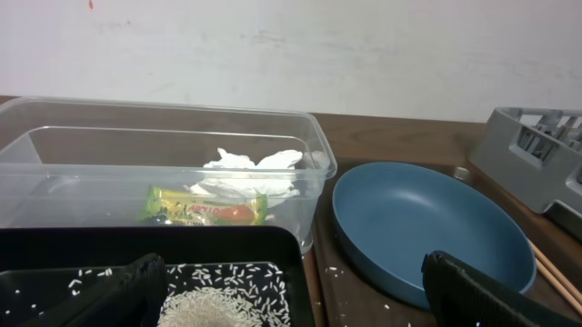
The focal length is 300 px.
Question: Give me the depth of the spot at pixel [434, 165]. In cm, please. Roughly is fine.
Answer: Maybe 48 cm.

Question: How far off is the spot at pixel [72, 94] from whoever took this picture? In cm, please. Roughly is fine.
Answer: The spot at pixel [72, 94] sits about 54 cm away.

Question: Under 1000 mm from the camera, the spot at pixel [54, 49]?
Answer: yes

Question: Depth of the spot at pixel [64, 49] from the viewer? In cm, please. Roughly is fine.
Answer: About 50 cm from the camera.

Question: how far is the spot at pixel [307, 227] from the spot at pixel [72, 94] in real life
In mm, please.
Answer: Looks like 522 mm.

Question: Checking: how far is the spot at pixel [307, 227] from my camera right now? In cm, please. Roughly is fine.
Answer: Roughly 30 cm.

